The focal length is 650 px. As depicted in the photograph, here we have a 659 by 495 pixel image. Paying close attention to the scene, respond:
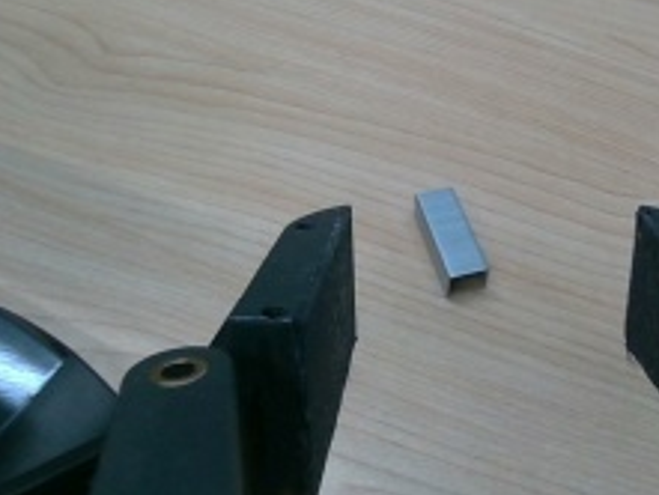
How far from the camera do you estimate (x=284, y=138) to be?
0.781 ft

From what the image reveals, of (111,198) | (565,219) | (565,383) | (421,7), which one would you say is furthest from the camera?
(421,7)

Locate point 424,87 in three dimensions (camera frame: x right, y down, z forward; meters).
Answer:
(0.038, -0.063, 0.251)

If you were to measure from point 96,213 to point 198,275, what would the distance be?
4.5 centimetres

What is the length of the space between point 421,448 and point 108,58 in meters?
0.202

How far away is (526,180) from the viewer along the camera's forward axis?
0.709 ft

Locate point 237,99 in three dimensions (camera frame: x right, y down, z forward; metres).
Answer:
(-0.034, -0.057, 0.253)

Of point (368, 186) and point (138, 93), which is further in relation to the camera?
point (138, 93)

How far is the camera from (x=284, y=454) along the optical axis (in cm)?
7.7

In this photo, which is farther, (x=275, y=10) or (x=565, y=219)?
(x=275, y=10)

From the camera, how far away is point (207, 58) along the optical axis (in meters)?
0.271

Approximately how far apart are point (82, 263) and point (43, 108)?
8.1 cm

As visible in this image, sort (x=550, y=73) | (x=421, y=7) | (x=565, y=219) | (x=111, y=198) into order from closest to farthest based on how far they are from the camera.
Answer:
1. (x=565, y=219)
2. (x=111, y=198)
3. (x=550, y=73)
4. (x=421, y=7)

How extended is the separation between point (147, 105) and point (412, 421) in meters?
0.158

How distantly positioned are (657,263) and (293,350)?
0.052 metres

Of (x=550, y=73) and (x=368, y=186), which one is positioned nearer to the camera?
(x=368, y=186)

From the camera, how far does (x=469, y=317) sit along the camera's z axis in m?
0.184

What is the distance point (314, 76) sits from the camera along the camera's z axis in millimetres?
260

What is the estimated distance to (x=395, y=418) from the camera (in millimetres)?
167

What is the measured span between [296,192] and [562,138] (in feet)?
0.324

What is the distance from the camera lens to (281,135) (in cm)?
23.9

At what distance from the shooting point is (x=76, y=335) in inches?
7.58

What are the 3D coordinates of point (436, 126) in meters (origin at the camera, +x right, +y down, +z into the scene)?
(0.040, -0.045, 0.237)
